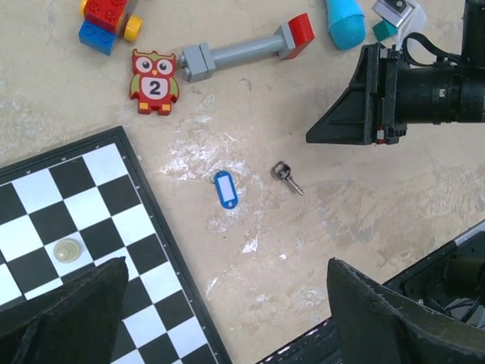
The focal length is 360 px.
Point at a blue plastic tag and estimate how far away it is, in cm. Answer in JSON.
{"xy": [221, 177], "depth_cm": 45.1}
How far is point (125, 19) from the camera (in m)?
0.40
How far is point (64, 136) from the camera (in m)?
0.40
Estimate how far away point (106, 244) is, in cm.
38.7
